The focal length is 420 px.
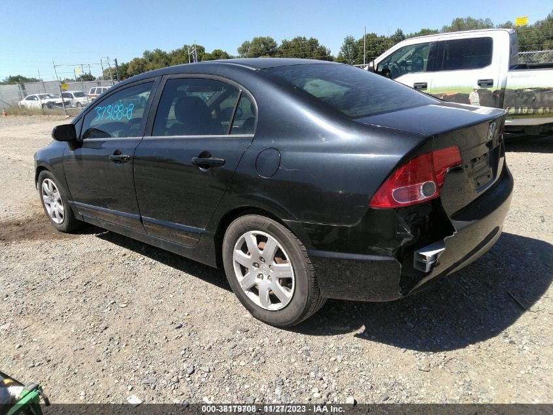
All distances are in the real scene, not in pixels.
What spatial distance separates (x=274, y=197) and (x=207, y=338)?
1.06 m

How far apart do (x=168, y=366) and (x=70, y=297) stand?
136 cm

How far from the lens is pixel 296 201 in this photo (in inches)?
94.4

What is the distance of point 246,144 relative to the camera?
269 centimetres

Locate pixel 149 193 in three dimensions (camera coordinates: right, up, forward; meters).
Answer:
(-1.03, 0.11, 3.37)

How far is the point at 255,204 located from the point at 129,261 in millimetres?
1996

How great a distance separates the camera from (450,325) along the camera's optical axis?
271cm

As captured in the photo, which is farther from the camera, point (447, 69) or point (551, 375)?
point (447, 69)

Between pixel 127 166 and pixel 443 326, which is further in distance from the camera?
pixel 127 166

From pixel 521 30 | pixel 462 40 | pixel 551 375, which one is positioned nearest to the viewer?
pixel 551 375

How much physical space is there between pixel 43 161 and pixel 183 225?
8.20ft

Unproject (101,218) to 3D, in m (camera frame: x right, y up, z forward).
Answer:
(-1.70, -0.11, 4.06)

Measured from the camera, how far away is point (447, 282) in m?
3.20

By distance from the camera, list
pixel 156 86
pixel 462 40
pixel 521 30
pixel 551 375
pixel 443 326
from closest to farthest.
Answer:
pixel 551 375
pixel 443 326
pixel 156 86
pixel 462 40
pixel 521 30

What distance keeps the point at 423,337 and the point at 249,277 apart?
118 cm

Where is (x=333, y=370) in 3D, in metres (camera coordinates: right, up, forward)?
(0.33, -0.94, 2.39)

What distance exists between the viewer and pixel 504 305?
9.45 feet

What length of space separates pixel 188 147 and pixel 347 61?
102 ft

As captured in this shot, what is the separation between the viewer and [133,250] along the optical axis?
4292mm

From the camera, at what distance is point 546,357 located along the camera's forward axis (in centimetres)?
236

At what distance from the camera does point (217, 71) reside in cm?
306

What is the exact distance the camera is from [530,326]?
265 centimetres
